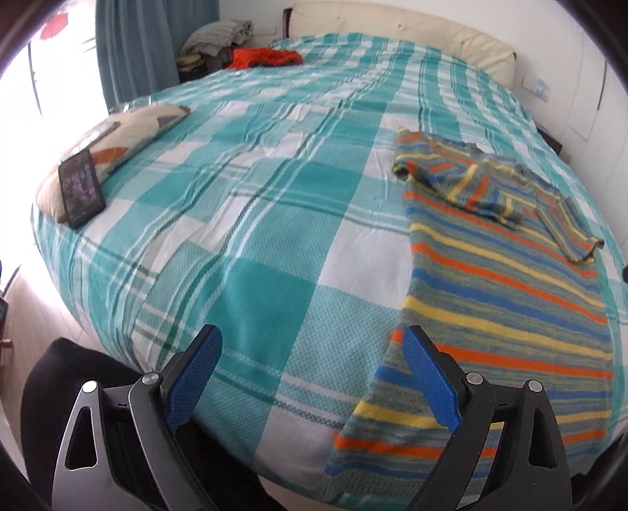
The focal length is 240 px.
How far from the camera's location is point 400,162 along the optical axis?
276 mm

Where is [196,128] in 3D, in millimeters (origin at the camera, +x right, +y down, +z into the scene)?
(-225, -263, 388)

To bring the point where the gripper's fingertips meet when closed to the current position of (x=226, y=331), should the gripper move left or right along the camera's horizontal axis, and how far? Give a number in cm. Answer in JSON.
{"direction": "left", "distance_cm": 6.2}

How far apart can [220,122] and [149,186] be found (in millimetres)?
207

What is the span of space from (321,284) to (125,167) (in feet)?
1.381

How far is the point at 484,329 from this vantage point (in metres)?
0.152

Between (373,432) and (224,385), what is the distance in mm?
110

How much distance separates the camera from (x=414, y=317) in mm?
161

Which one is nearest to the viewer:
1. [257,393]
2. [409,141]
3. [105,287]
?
[257,393]

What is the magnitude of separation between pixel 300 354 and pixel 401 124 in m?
0.431

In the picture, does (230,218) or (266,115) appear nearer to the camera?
(230,218)

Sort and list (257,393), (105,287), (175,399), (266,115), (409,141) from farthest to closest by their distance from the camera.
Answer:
(266,115), (409,141), (105,287), (257,393), (175,399)

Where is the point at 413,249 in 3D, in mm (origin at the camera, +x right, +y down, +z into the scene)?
(90, -11, 199)

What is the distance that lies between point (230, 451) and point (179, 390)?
0.142 m

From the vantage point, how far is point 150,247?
20.6 centimetres

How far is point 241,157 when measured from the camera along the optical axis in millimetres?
304

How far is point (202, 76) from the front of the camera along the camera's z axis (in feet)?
4.799

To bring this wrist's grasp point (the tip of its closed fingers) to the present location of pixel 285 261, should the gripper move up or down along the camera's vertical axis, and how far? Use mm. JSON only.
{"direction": "up", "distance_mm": 35}

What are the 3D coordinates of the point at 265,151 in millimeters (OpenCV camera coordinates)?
(-64, -154, 311)

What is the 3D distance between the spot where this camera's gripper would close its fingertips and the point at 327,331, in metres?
0.039

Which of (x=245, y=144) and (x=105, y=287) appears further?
(x=245, y=144)

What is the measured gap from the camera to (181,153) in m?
0.329

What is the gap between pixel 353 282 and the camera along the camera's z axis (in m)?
0.187

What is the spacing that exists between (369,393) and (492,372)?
0.324 ft

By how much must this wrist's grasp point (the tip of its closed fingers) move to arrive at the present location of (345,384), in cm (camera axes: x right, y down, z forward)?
(2.3, 4.7, 1.6)

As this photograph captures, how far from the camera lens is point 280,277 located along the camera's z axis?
190 millimetres

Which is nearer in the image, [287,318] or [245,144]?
[287,318]
